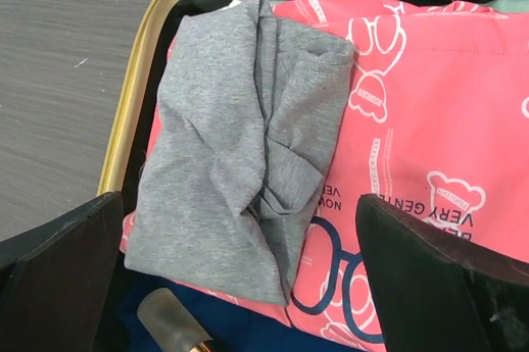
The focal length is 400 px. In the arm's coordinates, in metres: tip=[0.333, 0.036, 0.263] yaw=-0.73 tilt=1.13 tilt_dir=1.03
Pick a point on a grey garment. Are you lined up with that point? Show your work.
Grey garment: pixel (254, 87)
Going straight down, the gripper lands at: (318, 220)
Error right in the image ≈ -0.028 m
Error up in the image ≈ 0.087 m
Image right, in the arm's axes = (cos(yaw), sin(yaw)) = (cos(-0.73), sin(-0.73)) = (0.745, -0.667)
Image up, in the arm's axes = (-sin(yaw), cos(yaw)) = (0.667, 0.745)
Move = error right × image right + error up × image up = -0.028 × (0.745, -0.667) + 0.087 × (0.667, 0.745) = (0.037, 0.083) m
Goal = tip + move = (0.333, 0.036) + (0.037, 0.083) = (0.370, 0.119) m
Length of the move = √(0.037² + 0.083²) = 0.091 m
Lined up (within 0.02 m)? 0.091 ≥ 0.02, so no
